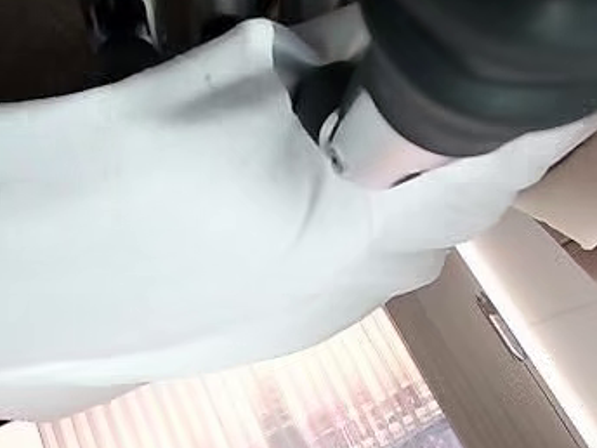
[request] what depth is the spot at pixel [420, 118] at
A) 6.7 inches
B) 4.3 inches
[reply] B
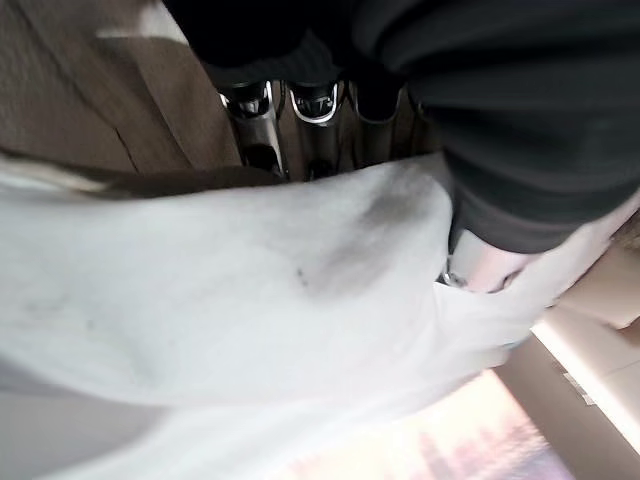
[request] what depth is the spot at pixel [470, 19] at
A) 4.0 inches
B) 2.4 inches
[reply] A
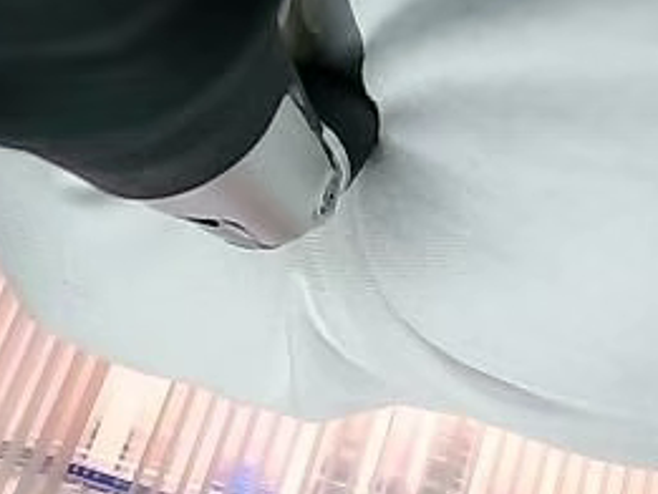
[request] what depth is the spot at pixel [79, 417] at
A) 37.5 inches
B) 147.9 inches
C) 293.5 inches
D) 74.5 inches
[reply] D
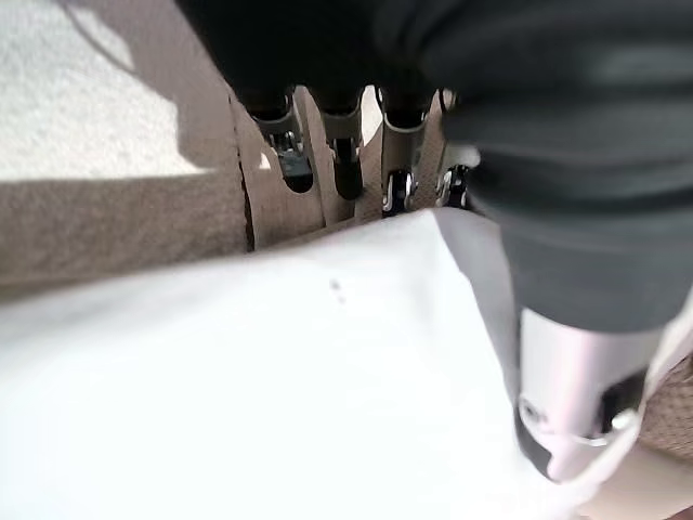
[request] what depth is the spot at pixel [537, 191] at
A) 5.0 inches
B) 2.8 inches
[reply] A
